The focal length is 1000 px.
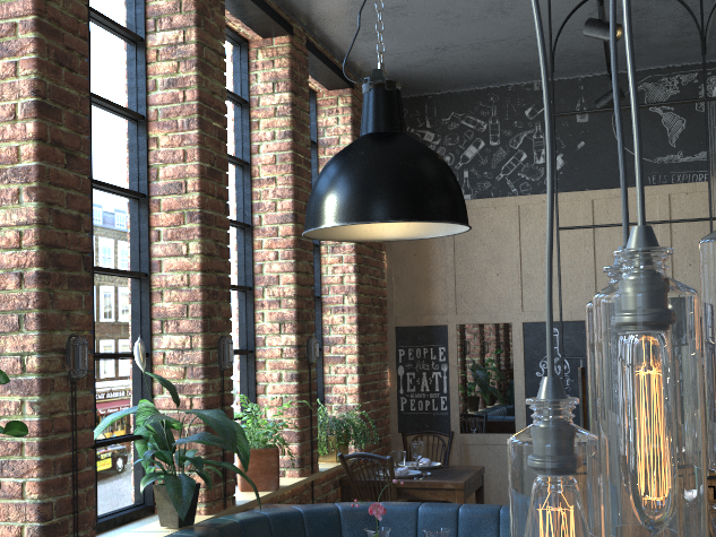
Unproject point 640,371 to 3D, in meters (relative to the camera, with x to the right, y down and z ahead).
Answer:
(0.21, 0.08, 0.76)

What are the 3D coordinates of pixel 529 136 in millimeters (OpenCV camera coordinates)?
(1181, -916, 7098)

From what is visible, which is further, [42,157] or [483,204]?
[483,204]

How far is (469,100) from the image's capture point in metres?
7.23

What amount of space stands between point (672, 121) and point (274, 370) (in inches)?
130

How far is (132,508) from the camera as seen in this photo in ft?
13.3

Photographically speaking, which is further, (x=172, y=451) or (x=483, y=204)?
(x=483, y=204)

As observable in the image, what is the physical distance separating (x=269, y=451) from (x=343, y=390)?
1729mm

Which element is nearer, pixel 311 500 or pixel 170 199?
pixel 170 199

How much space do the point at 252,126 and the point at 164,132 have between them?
4.09 feet

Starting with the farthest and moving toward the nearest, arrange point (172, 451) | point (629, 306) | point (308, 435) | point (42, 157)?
point (308, 435) > point (172, 451) > point (42, 157) > point (629, 306)

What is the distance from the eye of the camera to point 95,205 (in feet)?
12.8

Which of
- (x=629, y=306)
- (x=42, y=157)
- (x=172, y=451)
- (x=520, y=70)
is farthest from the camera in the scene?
(x=520, y=70)

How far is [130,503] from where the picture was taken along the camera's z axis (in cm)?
404

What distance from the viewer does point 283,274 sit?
5.37 m

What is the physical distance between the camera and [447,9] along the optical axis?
553 cm

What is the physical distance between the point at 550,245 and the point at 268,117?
4.68 m

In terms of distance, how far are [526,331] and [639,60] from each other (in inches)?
75.8

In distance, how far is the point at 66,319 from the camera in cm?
312

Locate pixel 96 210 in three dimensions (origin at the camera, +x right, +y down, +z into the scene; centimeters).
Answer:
(-104, -23, 390)

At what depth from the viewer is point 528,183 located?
708 centimetres

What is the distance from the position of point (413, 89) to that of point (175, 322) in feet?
11.7

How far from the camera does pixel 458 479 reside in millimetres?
5778
